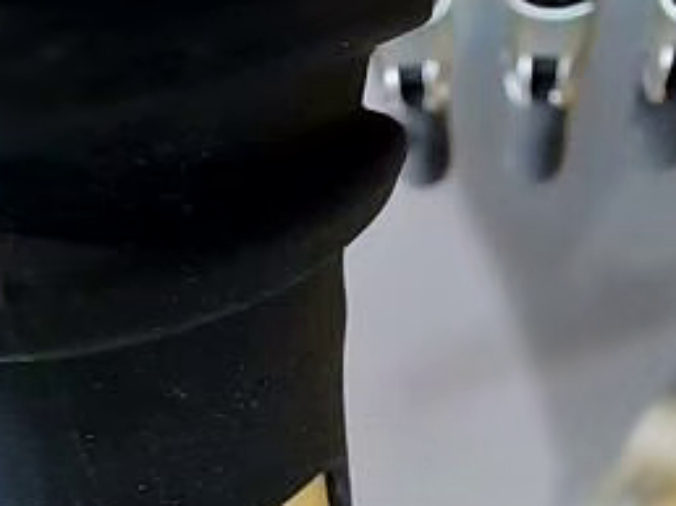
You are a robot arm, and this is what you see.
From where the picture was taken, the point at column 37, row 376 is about 6.6 centimetres away.
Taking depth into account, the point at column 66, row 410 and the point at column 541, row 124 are 15.0 centimetres apart.
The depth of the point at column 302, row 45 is 5.9 centimetres.
